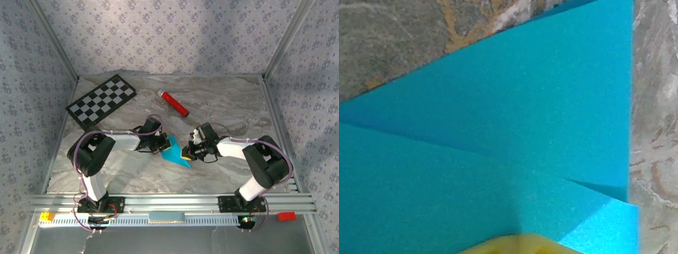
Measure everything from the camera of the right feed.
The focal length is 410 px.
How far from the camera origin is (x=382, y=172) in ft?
0.21

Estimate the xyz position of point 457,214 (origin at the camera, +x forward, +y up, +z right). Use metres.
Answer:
(0.077, -0.016, -0.010)

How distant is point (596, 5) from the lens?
8.0 cm

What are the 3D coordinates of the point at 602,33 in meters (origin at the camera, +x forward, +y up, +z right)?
(0.084, 0.020, 0.020)

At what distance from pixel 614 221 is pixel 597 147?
2.5 cm

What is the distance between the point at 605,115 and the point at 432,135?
0.148 feet

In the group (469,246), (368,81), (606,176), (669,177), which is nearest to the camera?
(368,81)

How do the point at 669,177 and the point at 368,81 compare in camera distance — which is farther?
the point at 669,177

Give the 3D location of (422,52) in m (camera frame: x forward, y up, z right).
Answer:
(0.061, 0.011, -0.013)

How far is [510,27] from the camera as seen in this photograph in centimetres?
7.1

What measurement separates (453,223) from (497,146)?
1.7 centimetres

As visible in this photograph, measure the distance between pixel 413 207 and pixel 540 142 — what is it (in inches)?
1.15

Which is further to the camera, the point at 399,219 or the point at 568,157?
the point at 568,157

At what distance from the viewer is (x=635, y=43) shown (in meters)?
0.10

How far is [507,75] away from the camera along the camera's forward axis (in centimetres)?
7.3

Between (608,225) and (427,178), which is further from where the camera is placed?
(608,225)

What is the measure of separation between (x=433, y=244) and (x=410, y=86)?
3.1 cm

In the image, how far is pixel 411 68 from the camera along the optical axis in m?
0.06

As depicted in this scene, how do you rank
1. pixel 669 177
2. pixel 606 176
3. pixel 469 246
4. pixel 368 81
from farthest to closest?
pixel 669 177 > pixel 606 176 > pixel 469 246 > pixel 368 81

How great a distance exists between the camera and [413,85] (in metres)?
0.06

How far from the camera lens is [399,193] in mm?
67

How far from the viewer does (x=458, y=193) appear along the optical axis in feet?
0.25

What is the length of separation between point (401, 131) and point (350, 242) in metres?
0.02
